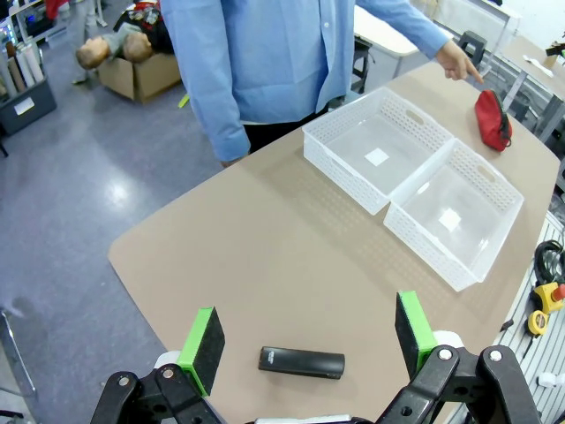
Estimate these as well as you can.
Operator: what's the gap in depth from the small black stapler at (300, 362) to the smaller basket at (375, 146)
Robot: about 298 millimetres
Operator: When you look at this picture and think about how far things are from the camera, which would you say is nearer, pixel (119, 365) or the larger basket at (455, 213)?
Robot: the larger basket at (455, 213)
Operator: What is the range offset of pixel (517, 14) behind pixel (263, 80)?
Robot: about 1680 millimetres
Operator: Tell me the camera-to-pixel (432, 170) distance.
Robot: about 640 millimetres
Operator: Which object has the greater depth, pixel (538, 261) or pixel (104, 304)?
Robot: pixel (104, 304)
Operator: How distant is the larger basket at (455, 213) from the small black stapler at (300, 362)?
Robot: about 452 millimetres
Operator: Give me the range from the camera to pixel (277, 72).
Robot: about 625 millimetres
